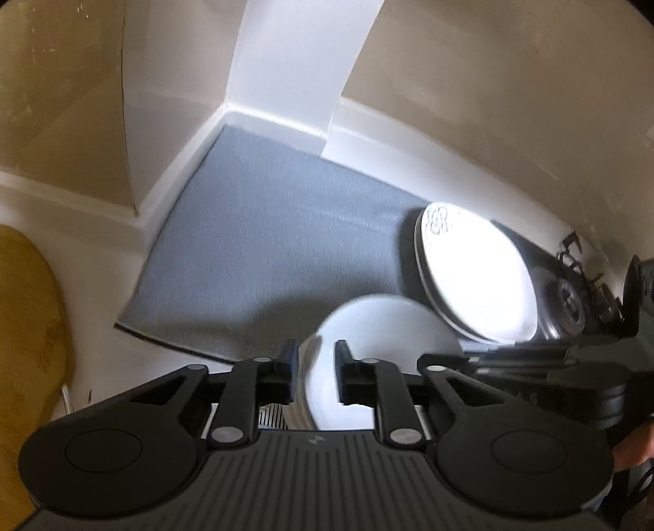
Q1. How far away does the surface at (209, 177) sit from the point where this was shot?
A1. 31.7 cm

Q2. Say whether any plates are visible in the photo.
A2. Yes, there are plates in view.

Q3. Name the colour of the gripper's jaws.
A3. Black

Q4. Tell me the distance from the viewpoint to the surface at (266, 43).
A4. 28.2 cm

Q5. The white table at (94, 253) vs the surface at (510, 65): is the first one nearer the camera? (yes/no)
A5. yes

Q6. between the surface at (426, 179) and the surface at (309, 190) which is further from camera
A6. the surface at (426, 179)

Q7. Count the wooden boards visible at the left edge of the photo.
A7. One

